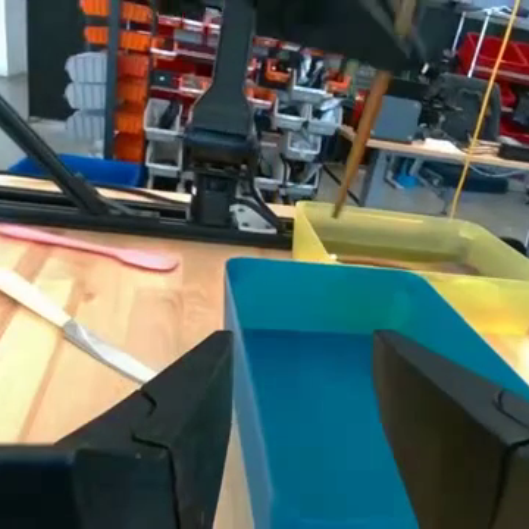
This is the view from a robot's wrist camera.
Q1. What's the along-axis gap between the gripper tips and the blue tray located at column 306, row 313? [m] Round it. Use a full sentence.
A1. Measured along the approach axis, the fingertips are short of the blue tray located at column 306, row 313 by 0.29 m.

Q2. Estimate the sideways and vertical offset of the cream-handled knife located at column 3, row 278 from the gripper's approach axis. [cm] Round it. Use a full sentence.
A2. The sideways and vertical offset from the gripper's axis to the cream-handled knife located at column 3, row 278 is 24 cm left and 10 cm down.

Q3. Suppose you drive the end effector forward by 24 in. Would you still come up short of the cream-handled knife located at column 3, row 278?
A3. no

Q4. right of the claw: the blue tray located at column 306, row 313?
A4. yes

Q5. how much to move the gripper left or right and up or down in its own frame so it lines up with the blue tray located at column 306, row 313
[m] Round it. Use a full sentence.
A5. The in-plane displacement from the gripper axis to the blue tray located at column 306, row 313 amounts to 0.03 m right and 0.13 m down.

